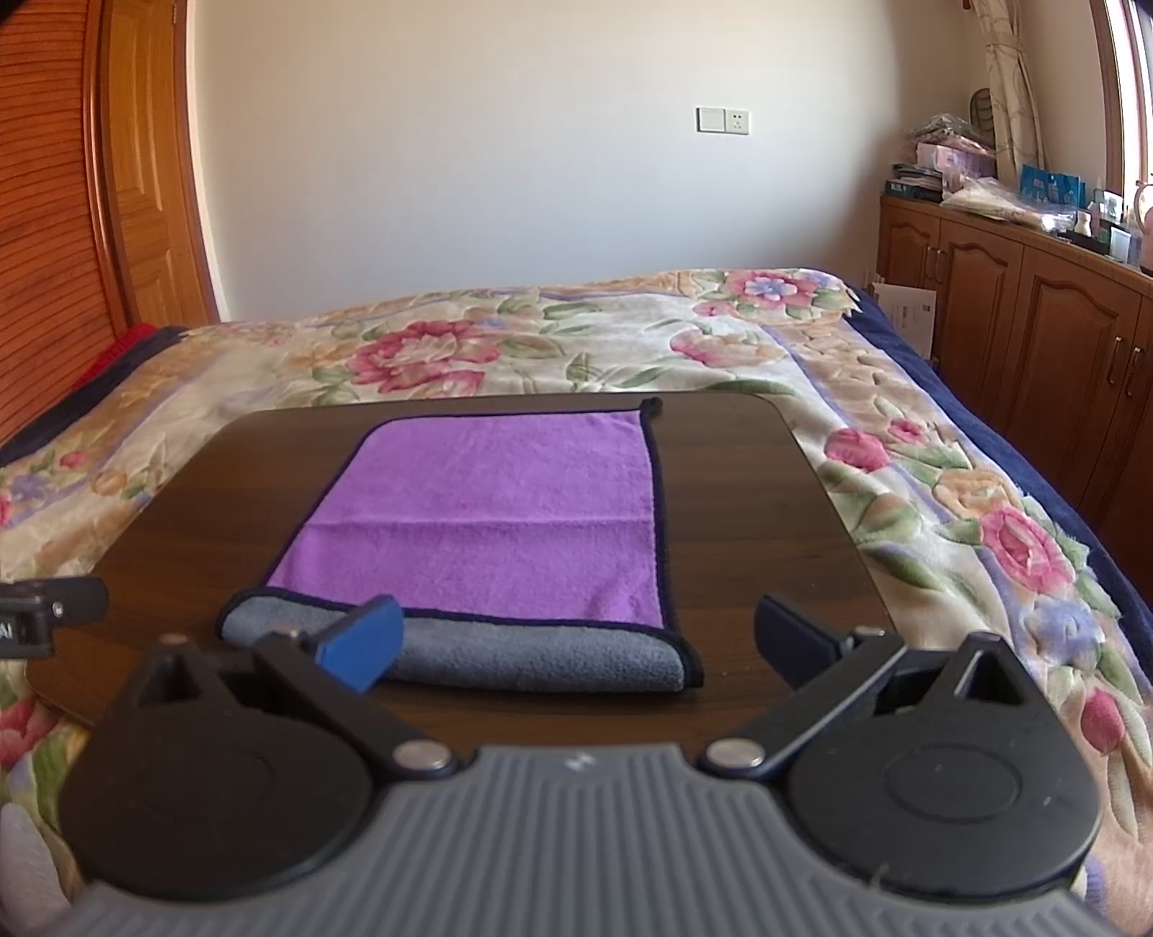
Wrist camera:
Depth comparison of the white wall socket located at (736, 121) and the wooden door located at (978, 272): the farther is the white wall socket.
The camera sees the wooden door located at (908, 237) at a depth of 136.0 cm.
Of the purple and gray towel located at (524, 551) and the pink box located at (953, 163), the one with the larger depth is the pink box.
